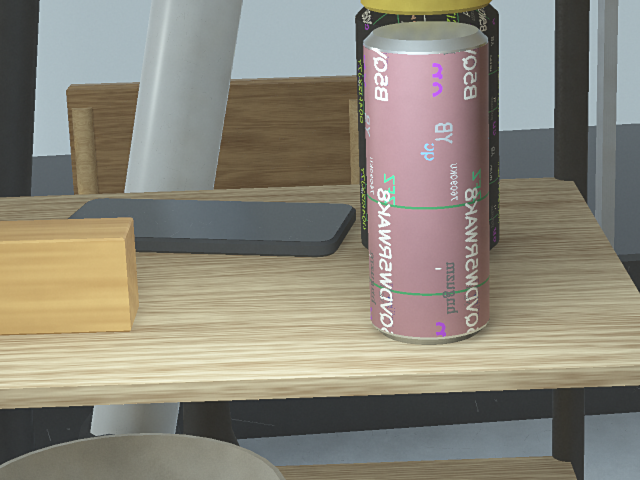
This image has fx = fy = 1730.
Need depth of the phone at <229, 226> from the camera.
I'd say 90.8 cm.
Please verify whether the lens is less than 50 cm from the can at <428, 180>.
nope
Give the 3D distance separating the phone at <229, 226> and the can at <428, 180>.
They're about 20.4 cm apart.
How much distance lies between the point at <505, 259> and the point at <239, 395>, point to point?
It's about 19.8 cm.
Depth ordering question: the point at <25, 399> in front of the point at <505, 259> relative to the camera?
yep
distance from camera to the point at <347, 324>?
It's 78.2 cm away.
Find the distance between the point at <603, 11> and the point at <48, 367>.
359.5 cm
